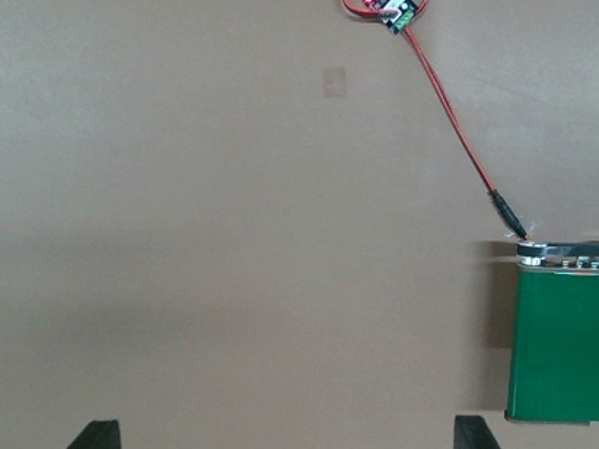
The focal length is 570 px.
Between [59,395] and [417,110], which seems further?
[59,395]

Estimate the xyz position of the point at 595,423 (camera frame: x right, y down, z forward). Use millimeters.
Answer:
(333, 224, 618)

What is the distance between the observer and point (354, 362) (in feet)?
2.02

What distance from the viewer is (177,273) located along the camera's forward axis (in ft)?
2.00

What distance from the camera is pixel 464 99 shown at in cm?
57.7

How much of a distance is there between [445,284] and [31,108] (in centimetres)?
47.1

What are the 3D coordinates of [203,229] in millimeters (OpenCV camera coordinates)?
(-101, 5, 602)

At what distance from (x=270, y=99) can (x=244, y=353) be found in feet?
0.89

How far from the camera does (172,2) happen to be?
0.57 m

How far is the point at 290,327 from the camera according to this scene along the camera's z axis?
614mm

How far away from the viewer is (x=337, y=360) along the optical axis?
2.025 feet

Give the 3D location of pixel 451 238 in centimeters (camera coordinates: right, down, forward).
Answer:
(16.2, 1.5, 59.7)

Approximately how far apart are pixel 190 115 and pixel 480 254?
339 mm

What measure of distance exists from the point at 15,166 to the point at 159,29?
0.680ft

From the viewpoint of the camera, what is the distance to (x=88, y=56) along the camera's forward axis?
1.910 ft

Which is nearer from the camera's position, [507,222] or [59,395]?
[507,222]

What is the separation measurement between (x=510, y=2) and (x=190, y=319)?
47.2 cm

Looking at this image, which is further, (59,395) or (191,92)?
(59,395)

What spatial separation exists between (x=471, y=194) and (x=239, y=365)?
1.016ft

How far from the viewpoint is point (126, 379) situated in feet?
2.05

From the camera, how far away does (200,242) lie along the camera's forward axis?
60.4cm
